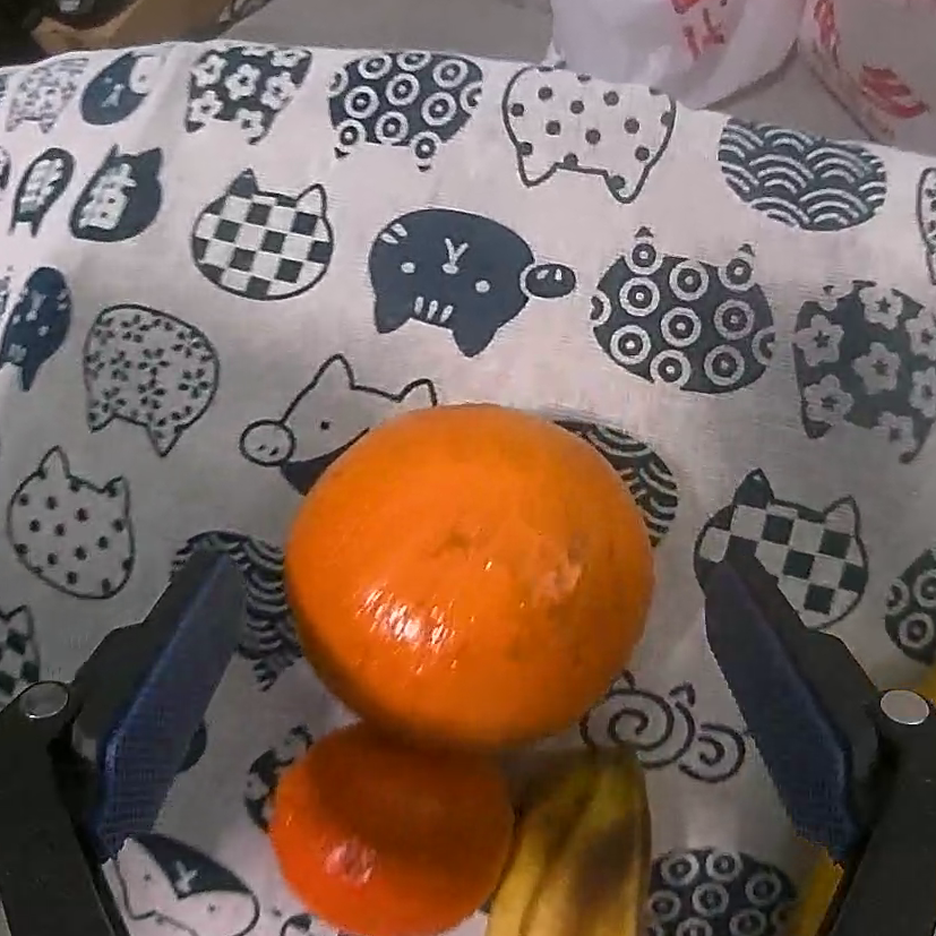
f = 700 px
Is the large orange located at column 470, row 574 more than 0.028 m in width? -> Yes
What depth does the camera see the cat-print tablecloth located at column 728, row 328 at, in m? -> 0.147
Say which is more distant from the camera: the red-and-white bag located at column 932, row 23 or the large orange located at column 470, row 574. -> red-and-white bag
